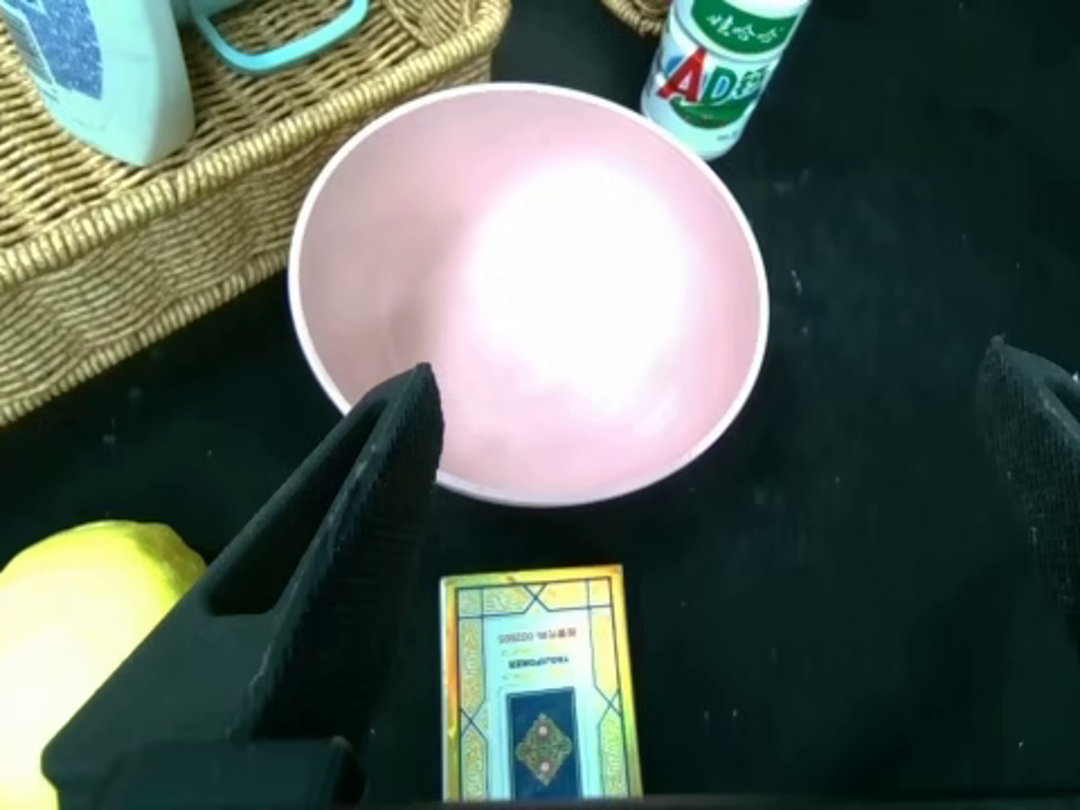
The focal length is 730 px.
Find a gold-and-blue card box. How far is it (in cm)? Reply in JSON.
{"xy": [541, 732], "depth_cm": 22.7}
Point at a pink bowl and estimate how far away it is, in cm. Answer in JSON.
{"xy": [525, 255], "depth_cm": 29.0}
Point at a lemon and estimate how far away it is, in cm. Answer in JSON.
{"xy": [82, 595], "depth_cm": 18.1}
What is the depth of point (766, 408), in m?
0.308
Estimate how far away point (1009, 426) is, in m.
0.106
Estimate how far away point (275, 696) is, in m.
0.067
